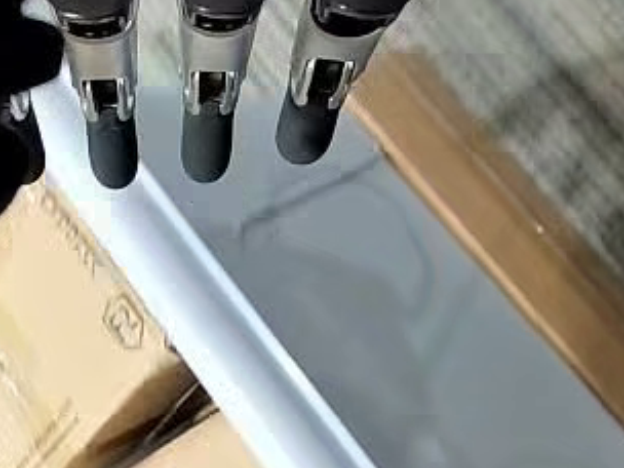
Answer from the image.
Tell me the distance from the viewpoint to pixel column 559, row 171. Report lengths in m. 0.592 m
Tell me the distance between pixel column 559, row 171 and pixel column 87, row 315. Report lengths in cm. 43.5 cm
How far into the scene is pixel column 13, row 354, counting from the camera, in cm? 33.9 cm
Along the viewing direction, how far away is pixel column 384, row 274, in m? 0.356 m
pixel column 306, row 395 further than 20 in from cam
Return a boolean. false
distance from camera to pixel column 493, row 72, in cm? 59.9 cm
